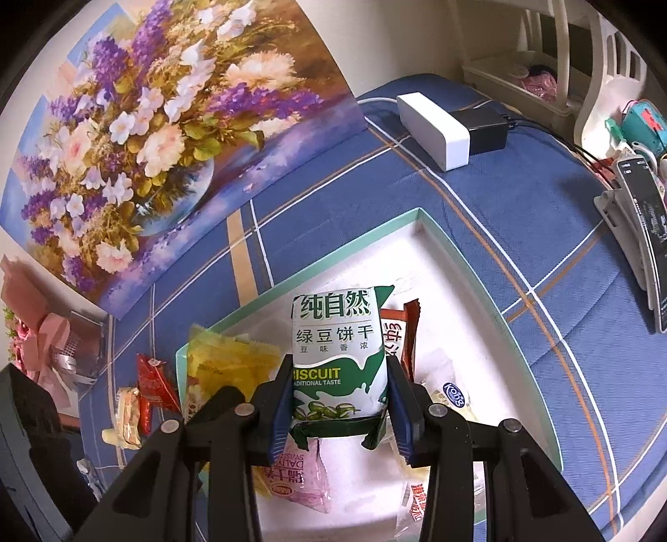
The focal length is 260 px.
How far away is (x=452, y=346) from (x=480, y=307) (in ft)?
0.12

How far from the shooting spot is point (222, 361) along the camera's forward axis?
142 millimetres

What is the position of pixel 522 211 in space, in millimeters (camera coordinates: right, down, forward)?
(173, -77, 184)

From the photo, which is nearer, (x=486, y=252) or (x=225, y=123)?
(x=486, y=252)

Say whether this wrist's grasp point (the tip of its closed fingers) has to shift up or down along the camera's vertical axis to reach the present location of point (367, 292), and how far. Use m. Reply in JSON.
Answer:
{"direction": "up", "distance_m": 0.037}

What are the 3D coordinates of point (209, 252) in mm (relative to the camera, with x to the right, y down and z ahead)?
(-182, -59, 328)

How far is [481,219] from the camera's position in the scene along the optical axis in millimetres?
199

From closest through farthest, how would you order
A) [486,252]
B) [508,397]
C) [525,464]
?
[525,464] < [508,397] < [486,252]

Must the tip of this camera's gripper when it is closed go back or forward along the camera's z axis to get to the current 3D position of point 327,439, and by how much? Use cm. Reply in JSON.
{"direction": "forward", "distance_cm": 5.4}

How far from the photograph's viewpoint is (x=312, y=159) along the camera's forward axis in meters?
0.31

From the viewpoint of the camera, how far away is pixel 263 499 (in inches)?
7.04

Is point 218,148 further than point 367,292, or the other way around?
point 218,148

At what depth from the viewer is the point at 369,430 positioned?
102mm

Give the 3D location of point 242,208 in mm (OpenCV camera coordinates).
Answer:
(-135, -121, 332)

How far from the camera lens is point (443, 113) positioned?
0.20 m

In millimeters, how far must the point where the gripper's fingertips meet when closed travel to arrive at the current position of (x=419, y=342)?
82

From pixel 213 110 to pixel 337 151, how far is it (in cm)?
17.1

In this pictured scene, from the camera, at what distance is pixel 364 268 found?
0.734 ft

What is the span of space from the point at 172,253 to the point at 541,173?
514 mm

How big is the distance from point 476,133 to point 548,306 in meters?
0.18

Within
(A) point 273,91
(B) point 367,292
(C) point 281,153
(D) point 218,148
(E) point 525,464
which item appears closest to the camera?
(E) point 525,464

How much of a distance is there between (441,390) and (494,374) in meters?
0.05

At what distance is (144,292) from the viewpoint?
0.38m

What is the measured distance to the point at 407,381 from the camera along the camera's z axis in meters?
0.09

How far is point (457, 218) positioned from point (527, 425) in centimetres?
18.3

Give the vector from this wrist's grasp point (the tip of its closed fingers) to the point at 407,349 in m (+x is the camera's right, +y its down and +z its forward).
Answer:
(0.045, 0.000, 0.032)
